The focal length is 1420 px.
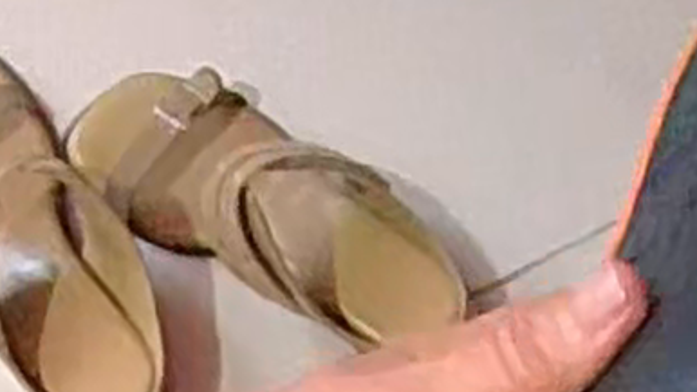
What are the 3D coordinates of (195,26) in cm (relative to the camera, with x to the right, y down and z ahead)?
(-11.3, -12.6, 104.3)

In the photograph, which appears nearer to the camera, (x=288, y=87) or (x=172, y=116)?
(x=172, y=116)

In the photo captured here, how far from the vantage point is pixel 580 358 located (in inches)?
11.41

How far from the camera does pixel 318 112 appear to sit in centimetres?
107.0

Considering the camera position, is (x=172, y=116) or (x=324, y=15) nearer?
(x=172, y=116)

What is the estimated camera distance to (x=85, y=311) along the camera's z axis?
74.0cm

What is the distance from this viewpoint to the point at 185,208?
31.21 inches

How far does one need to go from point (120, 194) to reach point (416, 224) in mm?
165

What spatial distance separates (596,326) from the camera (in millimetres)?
289

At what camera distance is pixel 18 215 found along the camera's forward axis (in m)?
0.77

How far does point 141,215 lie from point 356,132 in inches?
12.41

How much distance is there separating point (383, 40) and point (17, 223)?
1.234ft

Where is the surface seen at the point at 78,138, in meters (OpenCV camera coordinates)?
(-0.152, -0.032, 0.794)

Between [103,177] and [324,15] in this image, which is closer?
[103,177]

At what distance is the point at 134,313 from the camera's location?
74.1 centimetres

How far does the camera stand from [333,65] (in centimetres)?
106.3

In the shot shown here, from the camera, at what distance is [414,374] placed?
0.974ft

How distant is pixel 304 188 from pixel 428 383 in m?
0.50

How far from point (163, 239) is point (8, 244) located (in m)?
0.09

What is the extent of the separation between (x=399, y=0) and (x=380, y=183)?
1.105 feet

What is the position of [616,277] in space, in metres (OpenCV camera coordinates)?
(0.054, 0.016, 0.289)
